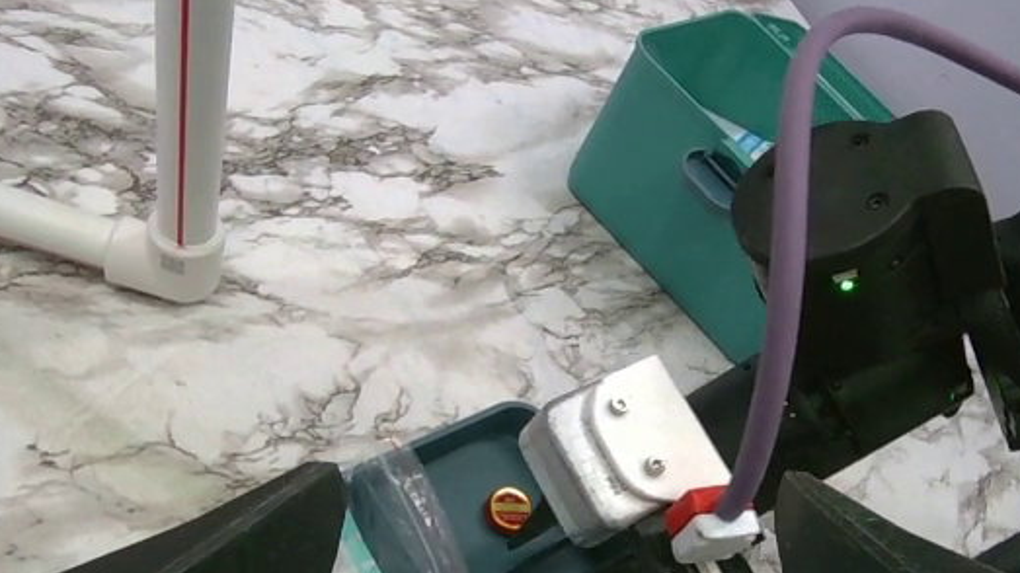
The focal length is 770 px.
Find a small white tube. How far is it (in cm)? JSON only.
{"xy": [186, 221], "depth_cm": 33.8}
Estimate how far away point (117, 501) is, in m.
0.330
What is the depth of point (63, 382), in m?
0.345
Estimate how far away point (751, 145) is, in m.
0.570
